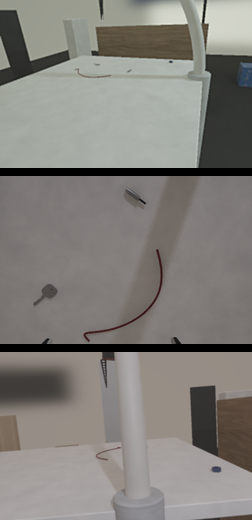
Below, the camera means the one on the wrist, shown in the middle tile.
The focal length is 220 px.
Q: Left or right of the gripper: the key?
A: left
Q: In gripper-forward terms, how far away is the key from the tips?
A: about 24.4 centimeters
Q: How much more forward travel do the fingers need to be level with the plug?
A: about 23.6 centimeters
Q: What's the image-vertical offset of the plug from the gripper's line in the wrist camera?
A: 12.3 centimeters up
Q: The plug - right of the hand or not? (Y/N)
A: Y
